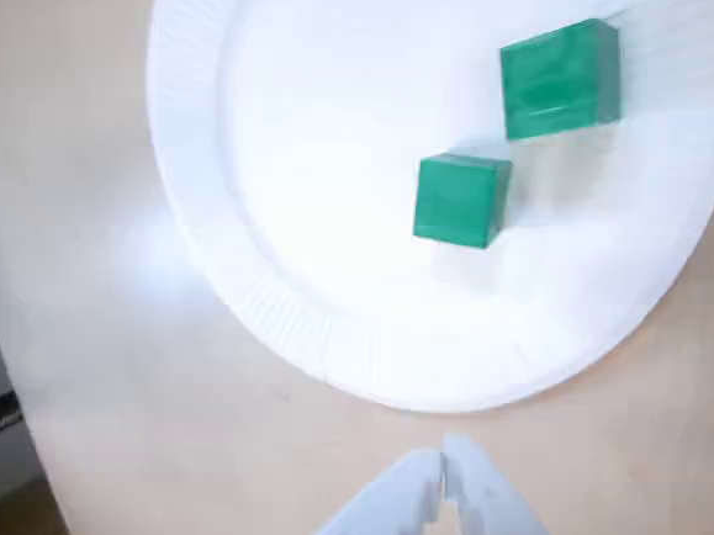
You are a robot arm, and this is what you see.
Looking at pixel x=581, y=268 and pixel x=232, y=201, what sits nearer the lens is pixel x=581, y=268.
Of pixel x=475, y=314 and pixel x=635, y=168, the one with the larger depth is pixel x=475, y=314.
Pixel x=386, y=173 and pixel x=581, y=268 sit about 2.8 inches from each other.
